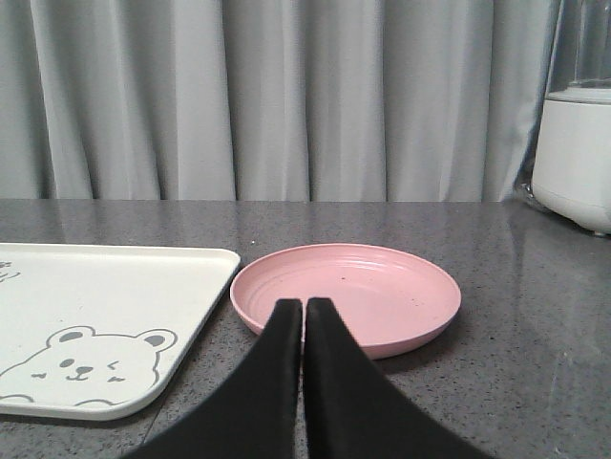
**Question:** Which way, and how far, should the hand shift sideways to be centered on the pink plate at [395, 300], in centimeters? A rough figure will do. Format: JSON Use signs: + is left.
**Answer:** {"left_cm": -9}

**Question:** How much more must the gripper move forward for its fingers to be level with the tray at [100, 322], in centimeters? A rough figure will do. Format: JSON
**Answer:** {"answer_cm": 25}

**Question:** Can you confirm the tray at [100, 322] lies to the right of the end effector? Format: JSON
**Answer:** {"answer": false}

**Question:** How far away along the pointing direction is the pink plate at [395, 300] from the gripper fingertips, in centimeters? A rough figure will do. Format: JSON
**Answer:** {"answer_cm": 28}

